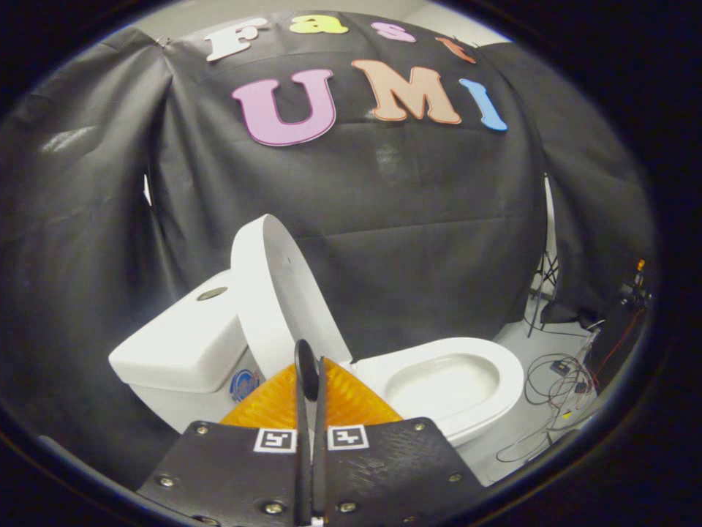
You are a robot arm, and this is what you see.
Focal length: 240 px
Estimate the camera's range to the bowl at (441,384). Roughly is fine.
48 cm
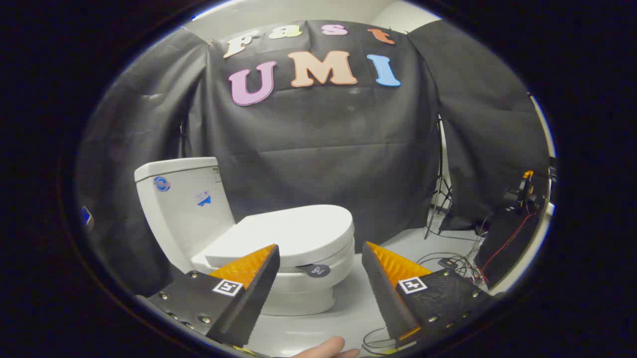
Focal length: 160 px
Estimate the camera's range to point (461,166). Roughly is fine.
75 cm
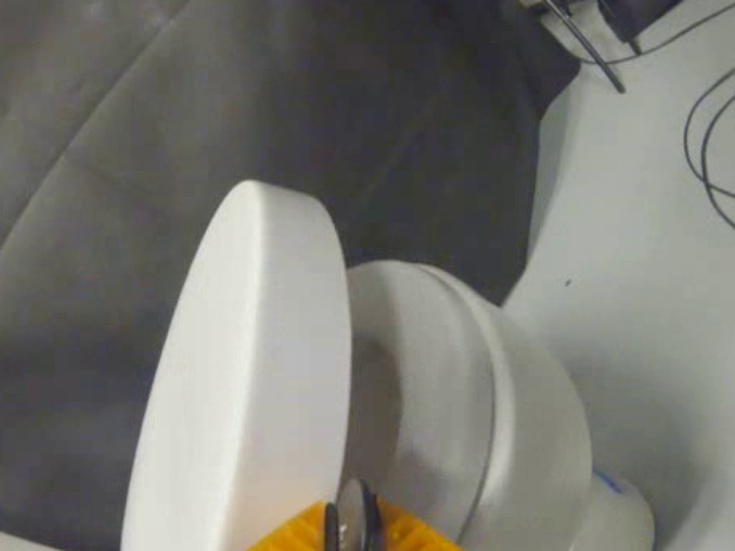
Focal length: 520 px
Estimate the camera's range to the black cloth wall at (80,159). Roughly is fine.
58 cm
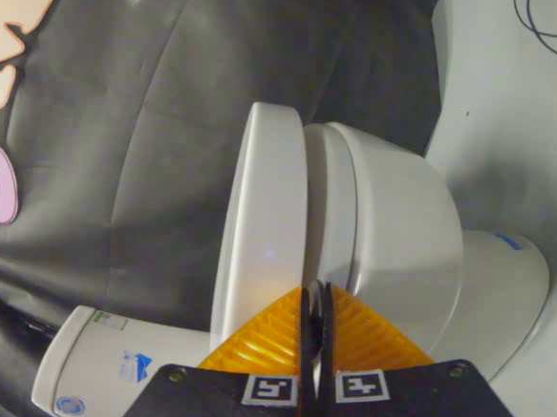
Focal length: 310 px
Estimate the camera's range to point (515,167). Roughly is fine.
45 cm
